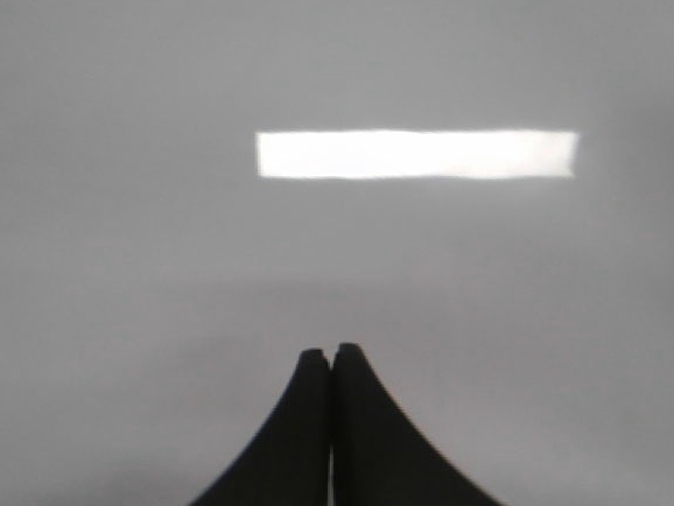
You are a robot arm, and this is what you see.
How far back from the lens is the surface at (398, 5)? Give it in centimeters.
22.3 cm

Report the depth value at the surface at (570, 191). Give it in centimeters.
19.6 cm

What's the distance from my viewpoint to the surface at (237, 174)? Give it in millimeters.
201 mm

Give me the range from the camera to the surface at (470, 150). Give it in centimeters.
20.4 cm

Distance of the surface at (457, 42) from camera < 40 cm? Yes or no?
Yes

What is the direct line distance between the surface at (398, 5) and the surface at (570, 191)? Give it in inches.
3.9 in

